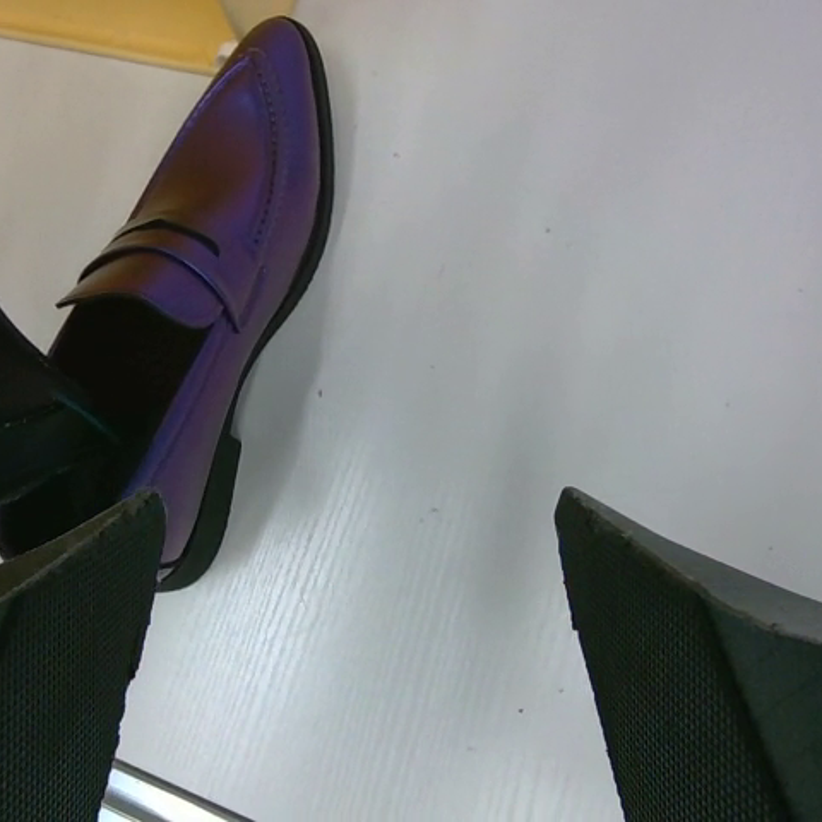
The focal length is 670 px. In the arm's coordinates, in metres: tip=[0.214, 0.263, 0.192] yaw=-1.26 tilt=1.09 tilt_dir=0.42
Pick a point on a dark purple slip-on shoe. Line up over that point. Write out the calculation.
Dark purple slip-on shoe: at (209, 264)
Spot straight below the gripper: (433, 532)
Error right in the picture ≈ -0.084 m
Error up in the picture ≈ 0.110 m
Picture right, in the arm's axes = (cos(yaw), sin(yaw)) = (cos(-1.26), sin(-1.26)) = (0.306, -0.952)
Picture up, in the arm's axes = (-sin(yaw), cos(yaw)) = (0.952, 0.306)
Move = error right × picture right + error up × picture up = -0.084 × (0.306, -0.952) + 0.110 × (0.952, 0.306) = (0.079, 0.114) m
Goal = tip + move = (0.214, 0.263) + (0.079, 0.114) = (0.293, 0.377) m
Distance to move = √(0.079² + 0.114²) = 0.139 m
Lined up before moving (within 0.02 m)? 0.139 ≥ 0.02, so no
